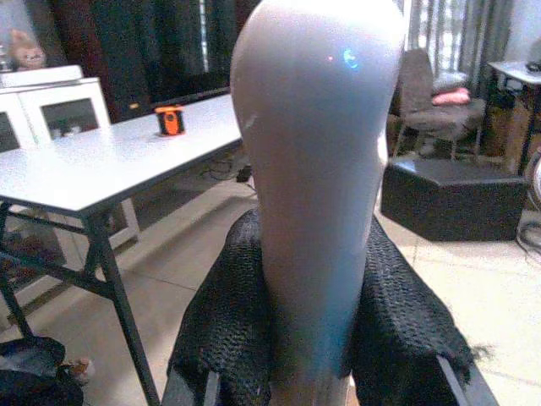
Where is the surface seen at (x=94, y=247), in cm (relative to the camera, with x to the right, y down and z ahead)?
(-33.4, 8.1, 64.2)

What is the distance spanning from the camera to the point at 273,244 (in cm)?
6.0

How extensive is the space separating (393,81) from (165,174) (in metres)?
0.684

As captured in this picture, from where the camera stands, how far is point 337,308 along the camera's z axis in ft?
0.203

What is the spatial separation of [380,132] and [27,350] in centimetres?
119.2

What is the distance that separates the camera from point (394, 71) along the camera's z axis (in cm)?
6.3

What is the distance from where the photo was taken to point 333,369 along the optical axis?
6.9 centimetres

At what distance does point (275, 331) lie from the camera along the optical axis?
67 millimetres

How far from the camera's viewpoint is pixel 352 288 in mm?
62

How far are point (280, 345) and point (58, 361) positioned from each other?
44.48 inches

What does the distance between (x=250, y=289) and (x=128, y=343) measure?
32.54 inches

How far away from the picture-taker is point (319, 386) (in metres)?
0.071

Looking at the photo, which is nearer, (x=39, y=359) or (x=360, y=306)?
(x=360, y=306)

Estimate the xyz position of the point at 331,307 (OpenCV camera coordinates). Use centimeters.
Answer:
(1.0, 1.8, 6.1)

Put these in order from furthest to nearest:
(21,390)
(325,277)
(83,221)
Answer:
(21,390) > (83,221) > (325,277)

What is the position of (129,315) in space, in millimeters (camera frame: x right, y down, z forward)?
(-310, 241, 743)

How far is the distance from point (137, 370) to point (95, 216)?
408 millimetres

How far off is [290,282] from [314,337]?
13mm

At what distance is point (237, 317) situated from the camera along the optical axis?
62 mm

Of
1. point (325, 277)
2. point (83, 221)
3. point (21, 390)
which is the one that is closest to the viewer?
point (325, 277)

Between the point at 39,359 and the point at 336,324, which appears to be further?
the point at 39,359

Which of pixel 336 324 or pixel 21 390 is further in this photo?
pixel 21 390

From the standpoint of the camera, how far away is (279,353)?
0.068 m
